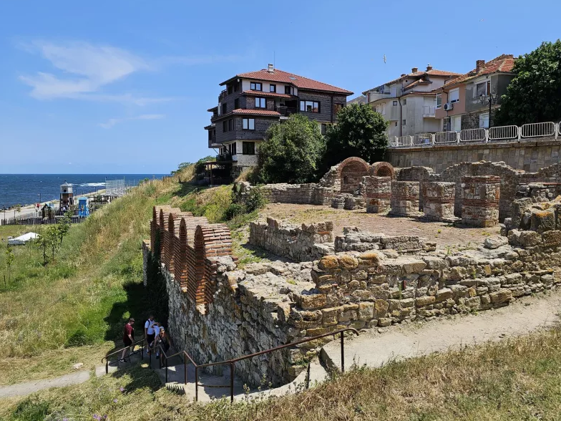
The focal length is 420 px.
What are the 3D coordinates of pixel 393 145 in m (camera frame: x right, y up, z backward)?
(9.00, 5.15, -32.53)

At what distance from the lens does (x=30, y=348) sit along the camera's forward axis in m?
14.1

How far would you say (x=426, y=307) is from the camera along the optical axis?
7.16 m

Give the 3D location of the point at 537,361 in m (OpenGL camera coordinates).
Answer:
(3.20, -1.87, -5.12)

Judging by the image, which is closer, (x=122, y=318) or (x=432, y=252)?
(x=432, y=252)

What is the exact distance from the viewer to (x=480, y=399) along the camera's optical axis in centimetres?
443

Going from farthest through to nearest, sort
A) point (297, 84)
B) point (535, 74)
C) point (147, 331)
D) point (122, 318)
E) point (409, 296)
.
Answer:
1. point (297, 84)
2. point (535, 74)
3. point (122, 318)
4. point (147, 331)
5. point (409, 296)

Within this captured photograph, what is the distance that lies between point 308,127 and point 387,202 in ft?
48.4

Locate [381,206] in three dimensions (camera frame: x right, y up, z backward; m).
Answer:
(5.14, 0.21, -20.92)

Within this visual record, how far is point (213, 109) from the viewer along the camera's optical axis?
53598 mm

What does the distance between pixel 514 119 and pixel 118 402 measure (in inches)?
1256

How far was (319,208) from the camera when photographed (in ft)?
77.4

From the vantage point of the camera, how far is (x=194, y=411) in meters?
5.66

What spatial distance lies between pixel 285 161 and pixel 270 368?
2599 cm

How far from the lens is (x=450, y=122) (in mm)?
40770

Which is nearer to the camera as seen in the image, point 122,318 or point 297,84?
point 122,318

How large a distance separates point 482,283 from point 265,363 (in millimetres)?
4211

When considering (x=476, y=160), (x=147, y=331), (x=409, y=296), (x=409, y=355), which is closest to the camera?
(x=409, y=355)

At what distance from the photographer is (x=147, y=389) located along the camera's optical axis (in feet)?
30.1

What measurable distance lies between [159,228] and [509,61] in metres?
35.0

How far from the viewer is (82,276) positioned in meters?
21.5

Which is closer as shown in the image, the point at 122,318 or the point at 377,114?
the point at 122,318

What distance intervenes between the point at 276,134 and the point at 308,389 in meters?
28.8
